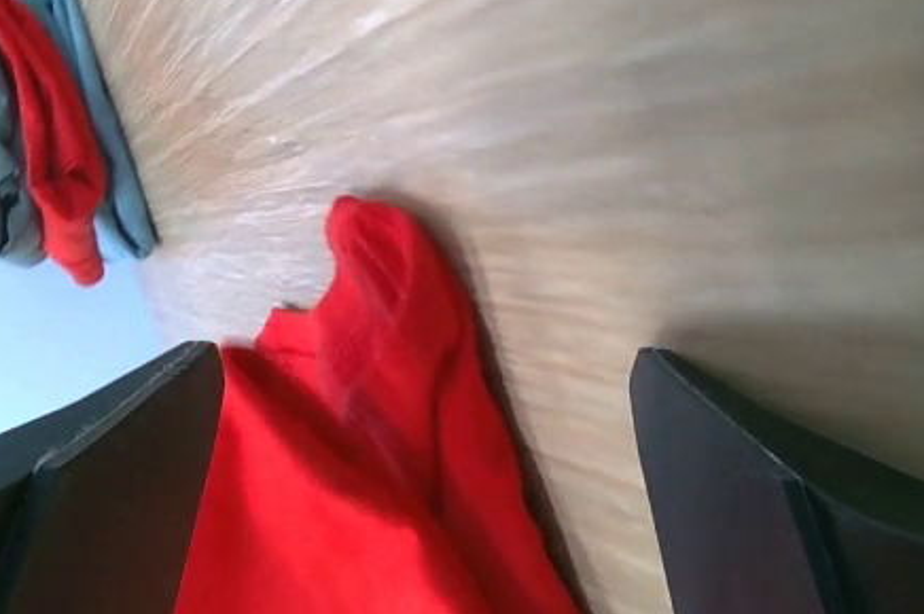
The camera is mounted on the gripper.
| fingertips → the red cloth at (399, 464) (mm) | 63 |
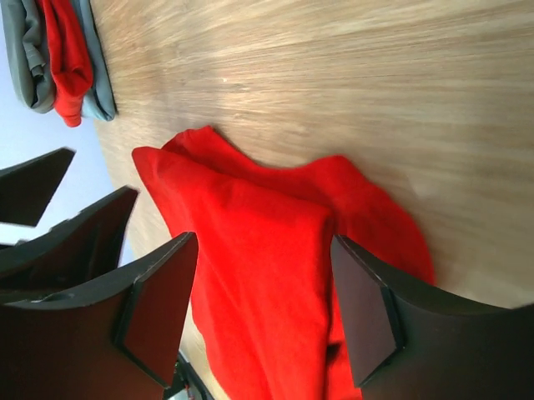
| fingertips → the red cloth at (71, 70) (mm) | 395 |
